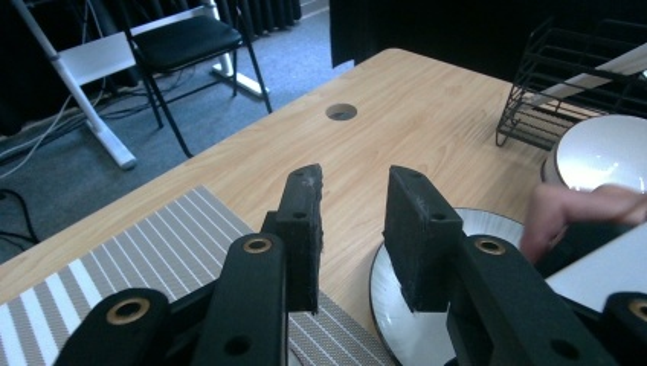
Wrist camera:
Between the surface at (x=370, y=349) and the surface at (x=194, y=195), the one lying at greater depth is the surface at (x=194, y=195).
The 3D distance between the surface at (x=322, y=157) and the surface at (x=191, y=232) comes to 19.0 centimetres.
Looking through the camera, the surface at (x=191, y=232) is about 37.1 centimetres away.
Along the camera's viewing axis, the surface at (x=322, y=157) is 45.0 centimetres out.
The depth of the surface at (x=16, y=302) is 32.3 centimetres.
